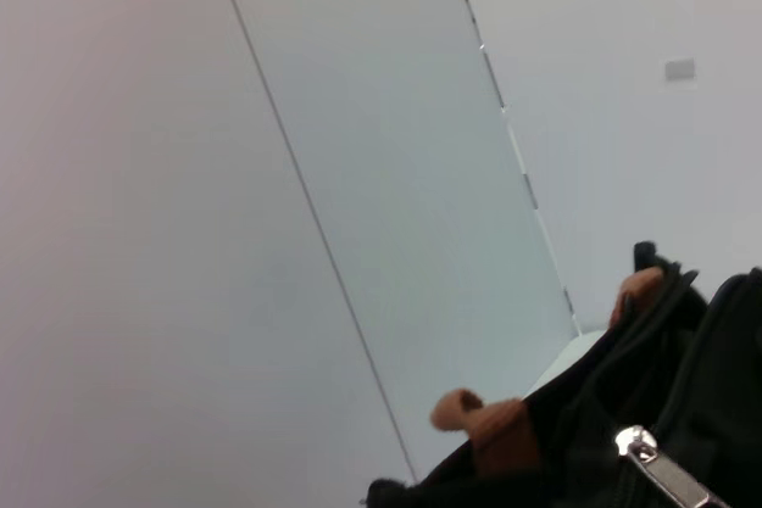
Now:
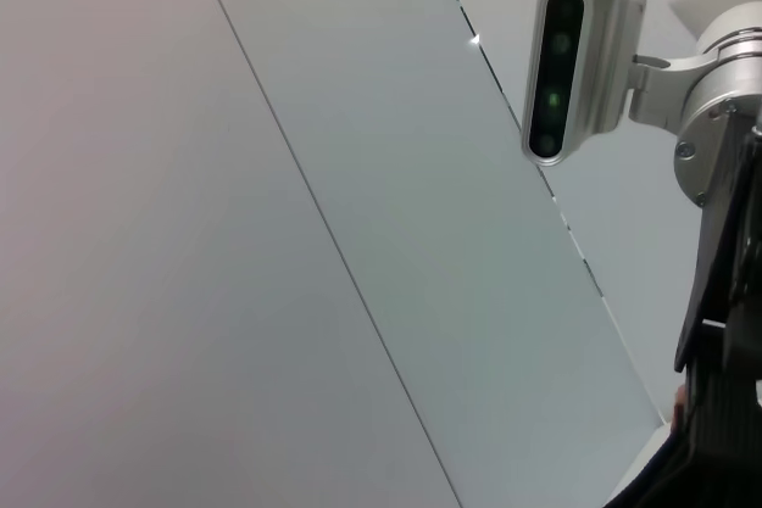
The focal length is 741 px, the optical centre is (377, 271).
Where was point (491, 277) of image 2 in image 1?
[428, 180]
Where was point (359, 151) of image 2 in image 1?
[302, 32]
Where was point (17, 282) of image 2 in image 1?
out of view
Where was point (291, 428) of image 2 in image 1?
[215, 312]
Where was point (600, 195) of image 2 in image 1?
[542, 108]
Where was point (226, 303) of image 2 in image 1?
[151, 177]
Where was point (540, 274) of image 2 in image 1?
[475, 183]
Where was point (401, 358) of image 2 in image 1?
[331, 253]
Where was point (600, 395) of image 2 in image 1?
[520, 306]
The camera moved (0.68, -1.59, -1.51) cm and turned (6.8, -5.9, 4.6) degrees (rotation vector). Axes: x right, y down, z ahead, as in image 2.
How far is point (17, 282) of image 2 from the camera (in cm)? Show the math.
In image 1: out of view, so can't triangulate
Depth by eye ≈ 46.7 cm
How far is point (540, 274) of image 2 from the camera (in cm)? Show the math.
In image 1: (475, 183)
Lens distortion: small
Corrected for the turn = (475, 183) rotated by (-6.8, 5.9, -4.6) degrees = (549, 260)
Disparity in y = 260 − 274 = -14 px
Pixels from centre = 260 − 271 = -11 px
Depth = (focal length × move down − pixels from centre × move ahead) ÷ disparity = (741 × (-1.59) − (-11) × (-1.51)) ÷ (-14) = (-1178.19 − 16.61) ÷ (-14) = -1194.8 ÷ (-14) = 85.3 cm
